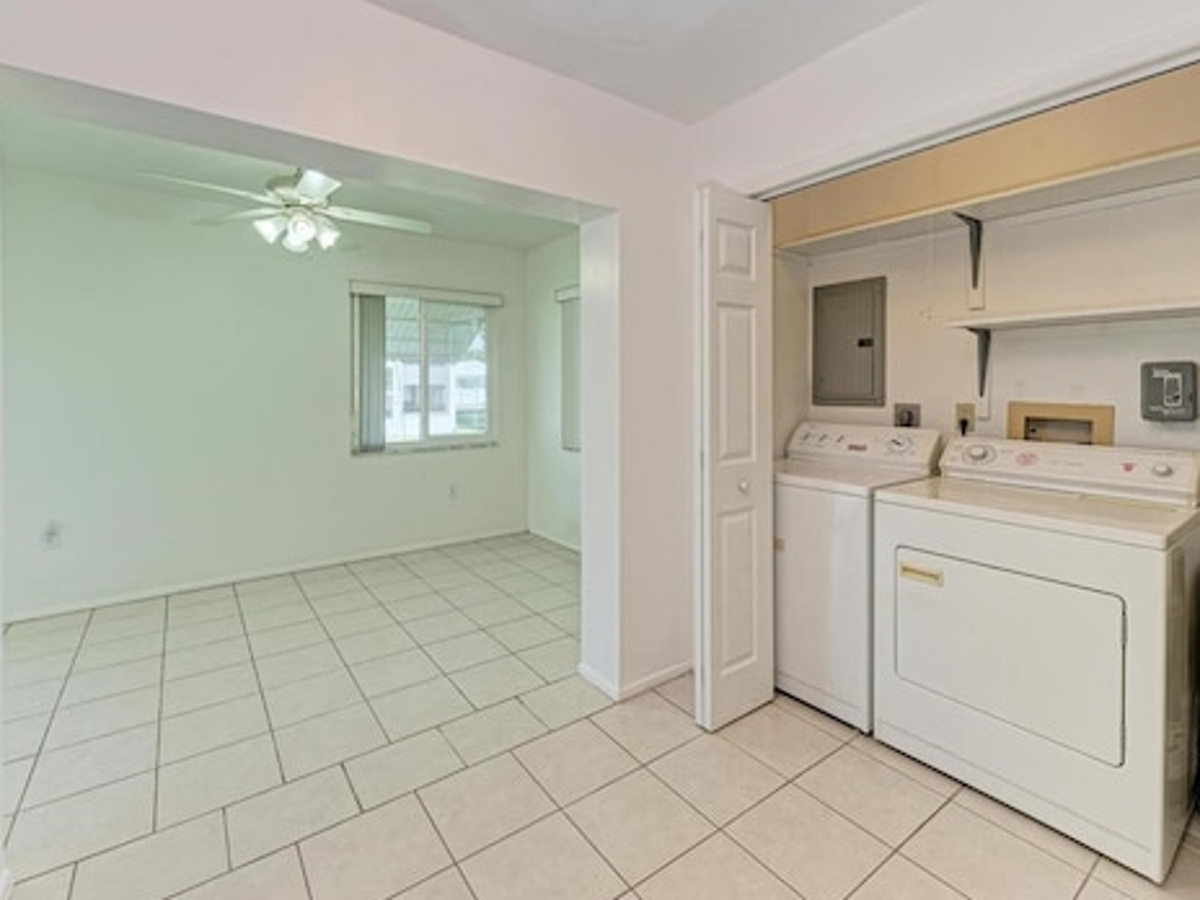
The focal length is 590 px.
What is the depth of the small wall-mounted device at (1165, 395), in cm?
207.0
